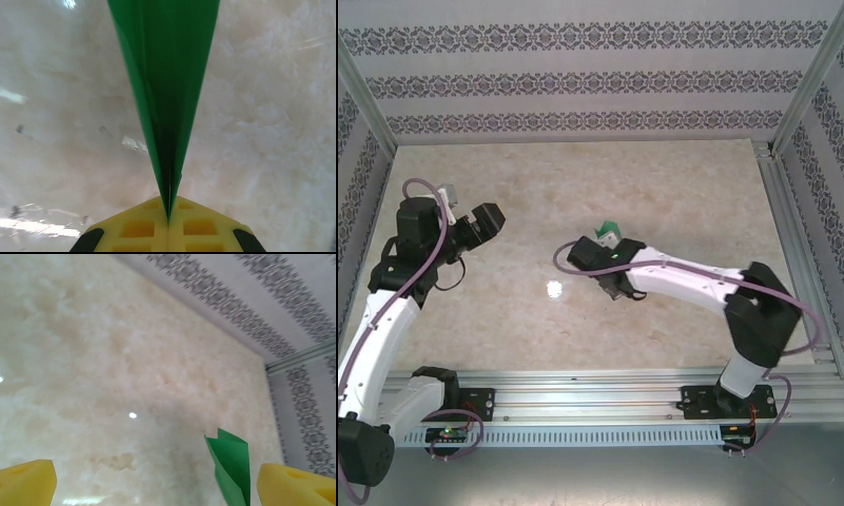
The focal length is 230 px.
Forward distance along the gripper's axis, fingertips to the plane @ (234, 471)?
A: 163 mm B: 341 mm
A
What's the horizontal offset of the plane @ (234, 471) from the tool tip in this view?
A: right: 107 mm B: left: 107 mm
A
